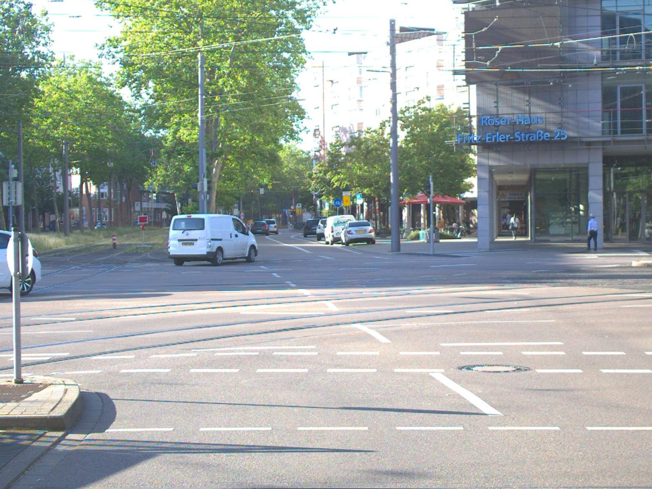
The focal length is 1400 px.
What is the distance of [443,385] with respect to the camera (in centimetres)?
1313

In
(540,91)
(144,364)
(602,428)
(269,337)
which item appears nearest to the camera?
(602,428)

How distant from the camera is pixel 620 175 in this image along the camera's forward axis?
67.6 metres

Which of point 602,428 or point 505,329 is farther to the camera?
point 505,329

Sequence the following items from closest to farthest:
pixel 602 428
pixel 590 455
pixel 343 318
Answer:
pixel 590 455 → pixel 602 428 → pixel 343 318

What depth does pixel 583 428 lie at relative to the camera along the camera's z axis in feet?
34.3

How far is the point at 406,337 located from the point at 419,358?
2792 mm

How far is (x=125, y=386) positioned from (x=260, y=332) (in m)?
6.51

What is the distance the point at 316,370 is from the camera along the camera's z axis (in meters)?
14.5

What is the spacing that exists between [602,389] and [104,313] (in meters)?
12.7

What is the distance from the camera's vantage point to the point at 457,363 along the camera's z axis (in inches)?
591

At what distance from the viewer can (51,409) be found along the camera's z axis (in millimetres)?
10546

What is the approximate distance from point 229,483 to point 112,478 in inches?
29.7

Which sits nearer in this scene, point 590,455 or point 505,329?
point 590,455

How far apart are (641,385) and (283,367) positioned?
3739 mm

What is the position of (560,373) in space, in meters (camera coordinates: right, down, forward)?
(2.38, 1.29, 14.17)

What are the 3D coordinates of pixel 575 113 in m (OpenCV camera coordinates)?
(11.26, -5.87, 62.92)

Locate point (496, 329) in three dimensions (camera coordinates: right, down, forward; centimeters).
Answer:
(235, 116, 1923)

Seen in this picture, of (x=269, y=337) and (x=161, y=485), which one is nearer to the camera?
(x=161, y=485)

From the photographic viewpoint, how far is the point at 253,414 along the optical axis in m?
11.2

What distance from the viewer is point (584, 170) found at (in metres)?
68.1

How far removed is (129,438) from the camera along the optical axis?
9.96 m

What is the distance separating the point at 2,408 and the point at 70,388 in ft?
6.40
